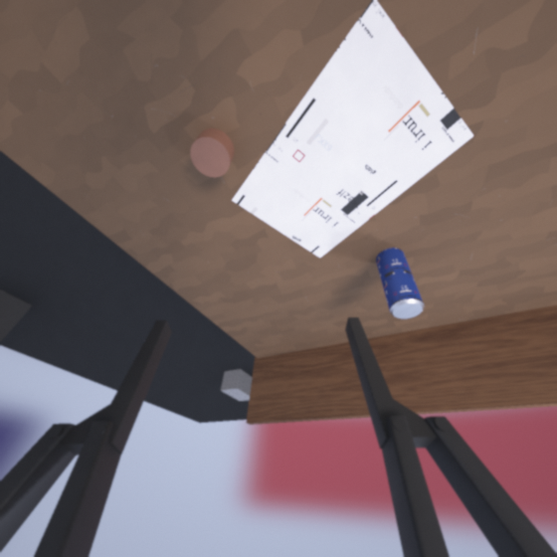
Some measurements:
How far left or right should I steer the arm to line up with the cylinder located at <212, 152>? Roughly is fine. About 76 millimeters to the left, I think.
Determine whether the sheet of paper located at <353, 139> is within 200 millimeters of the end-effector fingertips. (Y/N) N
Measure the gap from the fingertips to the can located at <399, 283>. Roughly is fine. About 367 millimeters straight-line.
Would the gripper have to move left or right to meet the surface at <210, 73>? Left!
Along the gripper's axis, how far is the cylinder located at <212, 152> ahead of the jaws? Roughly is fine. Around 293 millimeters forward.
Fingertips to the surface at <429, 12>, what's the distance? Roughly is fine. It measures 368 millimeters.
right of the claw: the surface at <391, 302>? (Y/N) Y
